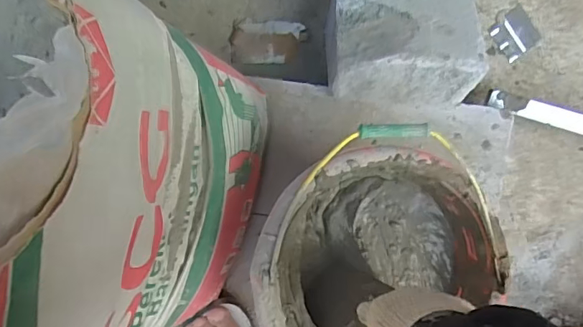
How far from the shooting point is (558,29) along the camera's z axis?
0.834 m

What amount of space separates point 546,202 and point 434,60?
0.406 meters

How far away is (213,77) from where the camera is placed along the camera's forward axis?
53.4 cm

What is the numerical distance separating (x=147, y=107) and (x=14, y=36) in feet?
0.343

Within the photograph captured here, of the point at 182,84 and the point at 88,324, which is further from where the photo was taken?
the point at 182,84

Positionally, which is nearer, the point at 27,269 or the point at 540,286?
the point at 27,269

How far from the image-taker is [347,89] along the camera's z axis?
0.676 meters

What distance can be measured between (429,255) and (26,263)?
0.506 meters

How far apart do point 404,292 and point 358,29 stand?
0.380 metres

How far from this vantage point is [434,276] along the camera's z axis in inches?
24.80

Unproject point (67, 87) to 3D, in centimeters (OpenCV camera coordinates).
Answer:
(-11.5, -3.9, 25.2)

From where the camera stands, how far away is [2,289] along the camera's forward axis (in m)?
0.215

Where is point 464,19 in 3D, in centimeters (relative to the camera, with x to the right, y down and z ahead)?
(24.1, -20.0, 68.2)

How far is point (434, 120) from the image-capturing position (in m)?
0.745

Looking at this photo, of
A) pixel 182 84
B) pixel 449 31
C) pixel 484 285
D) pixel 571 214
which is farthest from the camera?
pixel 571 214

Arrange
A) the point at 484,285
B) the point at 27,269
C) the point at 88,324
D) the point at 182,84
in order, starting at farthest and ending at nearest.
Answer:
the point at 484,285 → the point at 182,84 → the point at 88,324 → the point at 27,269

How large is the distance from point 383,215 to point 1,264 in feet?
1.578

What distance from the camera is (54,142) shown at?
24.4 centimetres

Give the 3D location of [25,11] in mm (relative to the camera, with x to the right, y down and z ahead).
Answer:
(-155, -89, 286)

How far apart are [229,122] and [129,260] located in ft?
0.736

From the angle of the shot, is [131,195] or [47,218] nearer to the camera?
[47,218]

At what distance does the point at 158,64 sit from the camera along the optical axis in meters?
0.405

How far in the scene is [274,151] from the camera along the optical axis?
70.6cm
